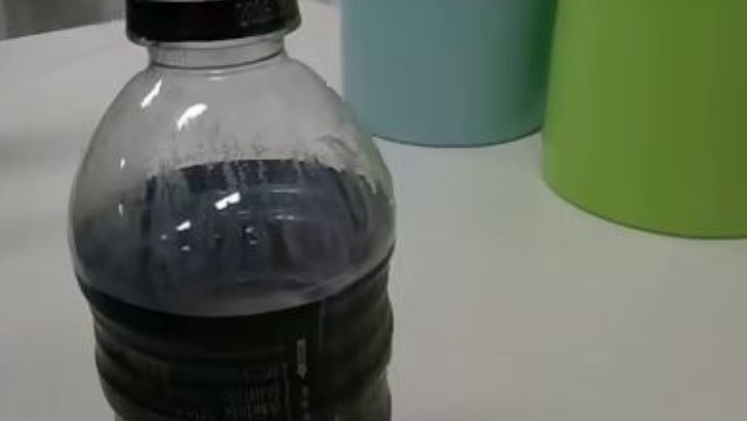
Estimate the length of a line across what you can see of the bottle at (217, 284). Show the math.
Real size ~ 6.1 cm
Edges: (79, 284), (386, 284)
Size in pixels = 386 - 79 = 307 px
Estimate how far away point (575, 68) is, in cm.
39.5
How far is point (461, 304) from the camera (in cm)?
34.3
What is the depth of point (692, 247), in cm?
37.8
